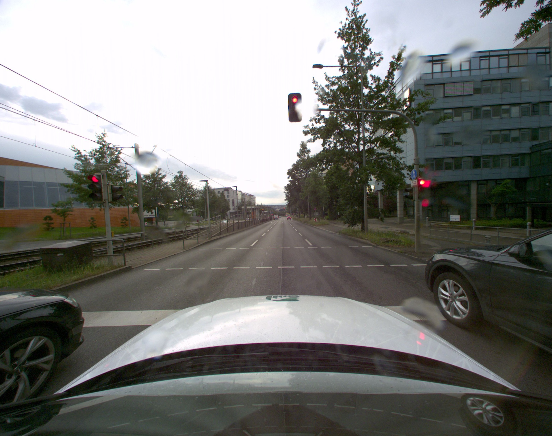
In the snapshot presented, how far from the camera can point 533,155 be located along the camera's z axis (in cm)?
2896

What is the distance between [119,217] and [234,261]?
51.1 meters

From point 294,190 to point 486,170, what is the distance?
98.1 ft

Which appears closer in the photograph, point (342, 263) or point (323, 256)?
point (342, 263)

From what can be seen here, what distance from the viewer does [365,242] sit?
11835mm

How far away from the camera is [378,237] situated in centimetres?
1235

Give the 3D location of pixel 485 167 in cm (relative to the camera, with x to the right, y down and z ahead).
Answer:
(3219, -769, 3229)

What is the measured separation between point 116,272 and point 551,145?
4523 cm

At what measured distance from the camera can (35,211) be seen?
114ft

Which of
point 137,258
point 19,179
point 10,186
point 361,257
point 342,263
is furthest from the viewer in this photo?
point 10,186

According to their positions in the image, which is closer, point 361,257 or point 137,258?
point 361,257

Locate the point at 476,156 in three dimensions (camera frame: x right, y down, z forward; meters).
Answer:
(27.31, -8.27, 28.66)

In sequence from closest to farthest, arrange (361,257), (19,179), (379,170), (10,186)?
(361,257) → (379,170) → (19,179) → (10,186)

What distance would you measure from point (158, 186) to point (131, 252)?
35466 mm

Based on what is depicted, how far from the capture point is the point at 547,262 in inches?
74.4

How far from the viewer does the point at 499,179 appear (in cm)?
2938

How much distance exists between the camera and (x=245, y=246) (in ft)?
36.4

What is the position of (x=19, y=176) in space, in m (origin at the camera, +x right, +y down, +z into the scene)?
(-43.65, -6.67, 34.63)

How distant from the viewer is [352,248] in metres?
9.73

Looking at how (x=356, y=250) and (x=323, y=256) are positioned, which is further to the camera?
(x=356, y=250)

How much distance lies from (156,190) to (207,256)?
128ft

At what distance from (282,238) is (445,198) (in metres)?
31.5

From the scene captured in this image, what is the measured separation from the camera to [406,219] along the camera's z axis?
39.8 metres
